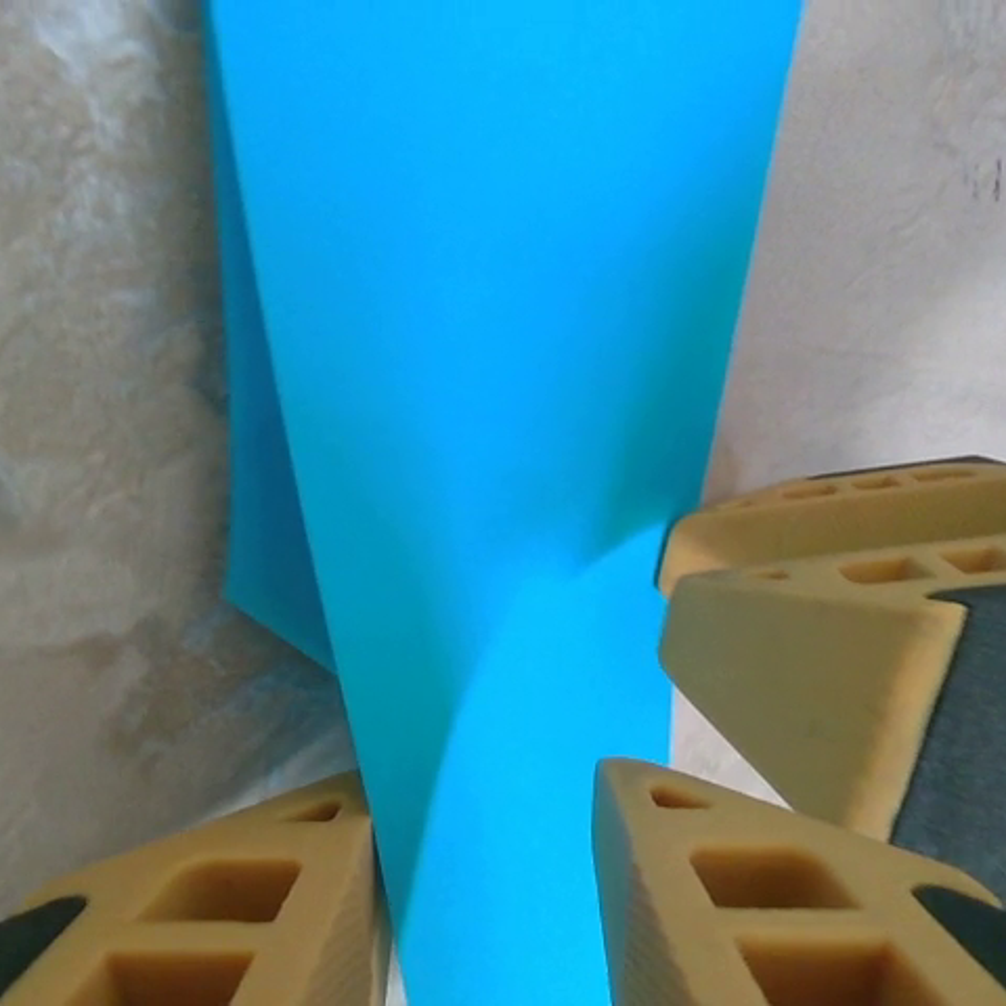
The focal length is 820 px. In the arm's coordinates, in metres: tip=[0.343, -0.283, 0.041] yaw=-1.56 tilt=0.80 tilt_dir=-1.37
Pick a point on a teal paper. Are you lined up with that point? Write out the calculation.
Teal paper: at (501, 198)
Going straight down, the gripper lands at: (398, 736)
Gap right in the picture ≈ 0.021 m
Gap up in the picture ≈ 0.066 m
Picture right, in the arm's axes = (cos(yaw), sin(yaw)) = (cos(-1.56), sin(-1.56)) = (0.011, -1.000)
Picture up, in the arm's axes = (-sin(yaw), cos(yaw)) = (1.000, 0.011)
Move = gap right × picture right + gap up × picture up = 0.021 × (0.011, -1.000) + 0.066 × (1.000, 0.011) = (0.066, -0.020) m
New position = tip + move = (0.343, -0.283) + (0.066, -0.020) = (0.409, -0.303) m
Length of the move = √(0.066² + (-0.020)²) = 0.069 m
Lined up (within 0.02 m)? 0.069 ≥ 0.02, so no
